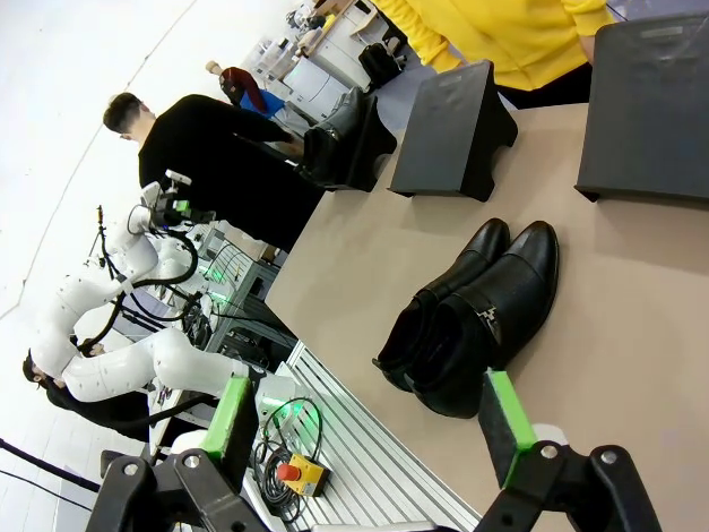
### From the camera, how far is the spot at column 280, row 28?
4.19 meters

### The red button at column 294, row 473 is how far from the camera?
0.79 meters

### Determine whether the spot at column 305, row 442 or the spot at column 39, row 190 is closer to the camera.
the spot at column 305, row 442

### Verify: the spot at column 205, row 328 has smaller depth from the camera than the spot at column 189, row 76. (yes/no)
yes

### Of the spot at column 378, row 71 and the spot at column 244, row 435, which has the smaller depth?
the spot at column 244, row 435

